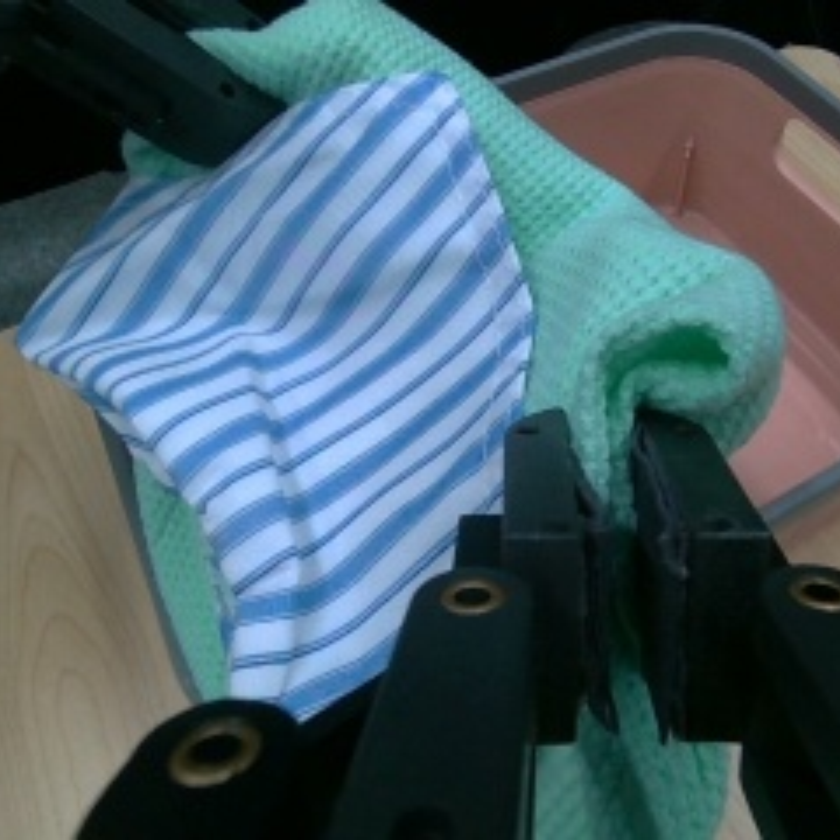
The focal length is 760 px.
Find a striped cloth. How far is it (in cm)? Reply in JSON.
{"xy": [281, 320], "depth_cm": 14.8}
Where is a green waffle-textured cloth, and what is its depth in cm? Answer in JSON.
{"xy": [656, 306], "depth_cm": 9.6}
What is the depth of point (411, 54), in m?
0.137
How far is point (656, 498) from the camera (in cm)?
8.3
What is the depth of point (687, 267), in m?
0.098
